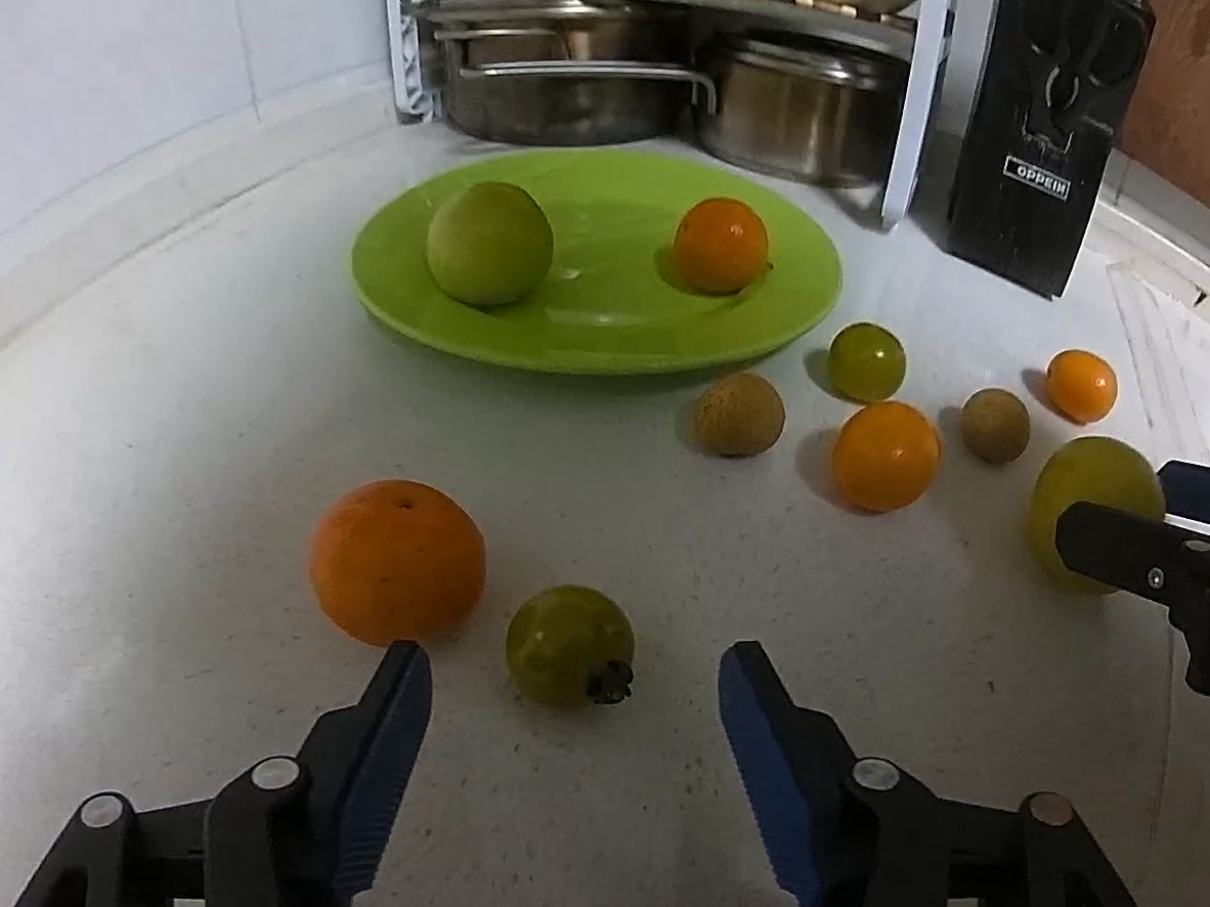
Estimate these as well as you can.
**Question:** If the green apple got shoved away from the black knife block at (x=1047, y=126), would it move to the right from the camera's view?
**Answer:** No.

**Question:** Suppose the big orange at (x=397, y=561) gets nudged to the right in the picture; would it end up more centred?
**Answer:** Yes.

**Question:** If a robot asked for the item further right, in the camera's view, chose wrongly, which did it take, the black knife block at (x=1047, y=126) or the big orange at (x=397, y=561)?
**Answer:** The big orange.

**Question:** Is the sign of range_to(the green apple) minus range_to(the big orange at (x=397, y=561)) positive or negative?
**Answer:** Positive.

